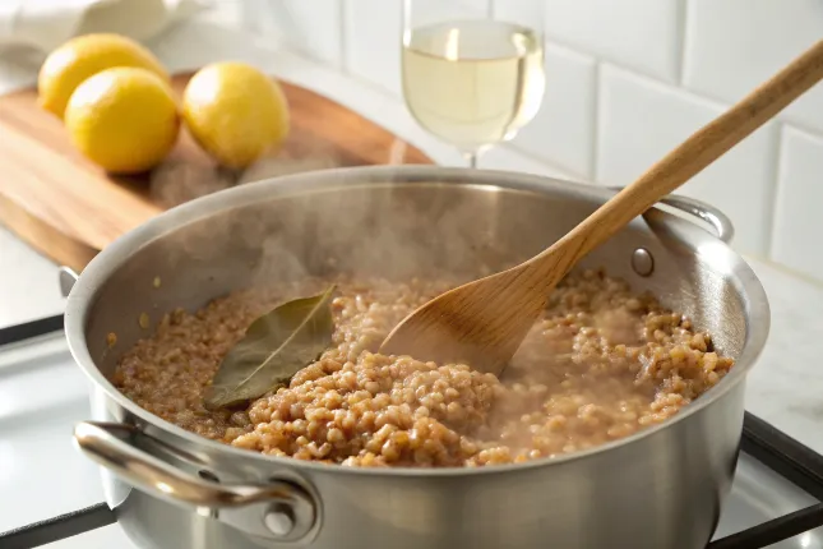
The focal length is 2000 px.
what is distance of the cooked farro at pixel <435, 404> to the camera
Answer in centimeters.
~76.1 cm
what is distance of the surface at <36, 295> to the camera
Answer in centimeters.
~98.7 cm
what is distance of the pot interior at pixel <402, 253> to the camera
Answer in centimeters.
~91.8 cm
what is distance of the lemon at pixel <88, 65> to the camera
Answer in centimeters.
~110.9 cm
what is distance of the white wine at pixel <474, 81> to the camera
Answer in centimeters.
~93.6 cm
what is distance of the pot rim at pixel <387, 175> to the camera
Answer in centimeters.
~88.4 cm
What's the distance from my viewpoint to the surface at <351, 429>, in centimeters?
~74.8 cm
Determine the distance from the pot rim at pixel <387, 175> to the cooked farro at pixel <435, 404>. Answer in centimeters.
~15.5 cm
